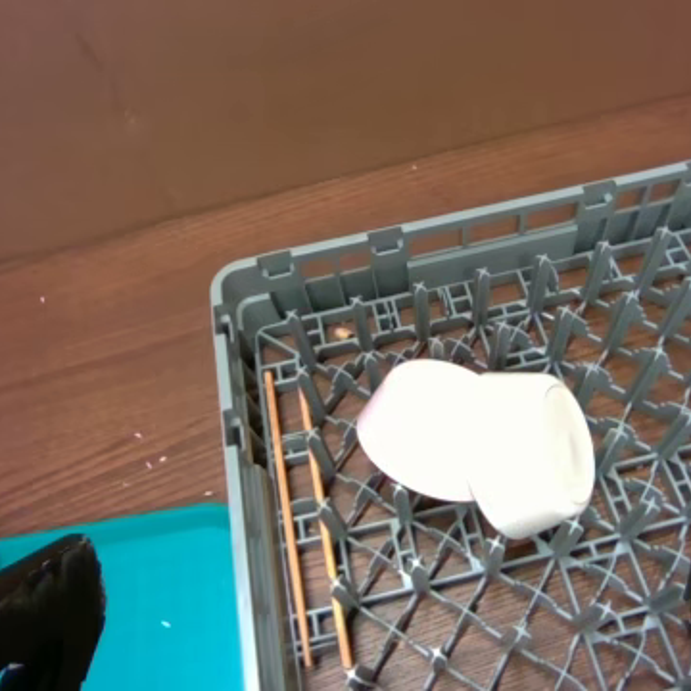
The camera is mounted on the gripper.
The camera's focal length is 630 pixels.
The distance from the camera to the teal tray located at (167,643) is 0.463 metres.
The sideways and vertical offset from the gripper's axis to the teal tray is 0.172 metres to the left and 0.326 metres down.
